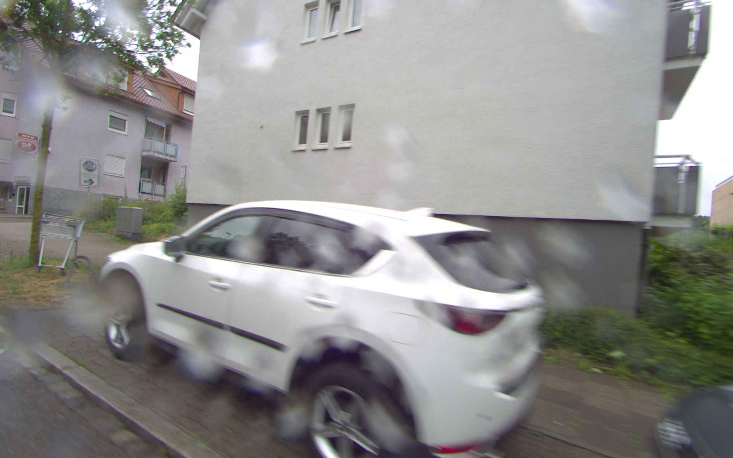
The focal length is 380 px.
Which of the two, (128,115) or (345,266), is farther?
(128,115)

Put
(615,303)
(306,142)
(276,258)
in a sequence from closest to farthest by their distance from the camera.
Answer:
(276,258) < (615,303) < (306,142)

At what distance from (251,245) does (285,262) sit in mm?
393

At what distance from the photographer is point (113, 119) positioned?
24.8 m

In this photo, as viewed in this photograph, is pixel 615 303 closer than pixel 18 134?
Yes

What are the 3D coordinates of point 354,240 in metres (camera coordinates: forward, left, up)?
(2.48, 0.09, -0.01)

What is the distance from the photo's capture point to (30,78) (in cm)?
707

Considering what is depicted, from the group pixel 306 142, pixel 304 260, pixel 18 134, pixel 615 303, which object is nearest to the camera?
pixel 304 260

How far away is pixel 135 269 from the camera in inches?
136

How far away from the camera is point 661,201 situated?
652 centimetres

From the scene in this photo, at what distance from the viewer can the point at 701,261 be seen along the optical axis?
6.31 m

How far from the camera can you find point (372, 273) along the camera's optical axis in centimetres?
234

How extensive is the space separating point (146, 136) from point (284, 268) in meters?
30.4

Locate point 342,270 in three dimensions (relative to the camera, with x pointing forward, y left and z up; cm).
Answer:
(241, 16, -19)

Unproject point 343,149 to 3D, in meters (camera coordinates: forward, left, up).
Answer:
(8.91, 0.59, 2.05)

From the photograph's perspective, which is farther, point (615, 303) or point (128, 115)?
point (128, 115)

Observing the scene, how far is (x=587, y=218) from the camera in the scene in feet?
20.7

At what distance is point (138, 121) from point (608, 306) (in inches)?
1159

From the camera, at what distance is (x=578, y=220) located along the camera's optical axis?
253 inches

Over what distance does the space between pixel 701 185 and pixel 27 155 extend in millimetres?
28978

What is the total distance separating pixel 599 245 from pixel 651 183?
45.8 inches

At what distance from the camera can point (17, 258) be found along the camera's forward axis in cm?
730

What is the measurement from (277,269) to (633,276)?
5893 mm
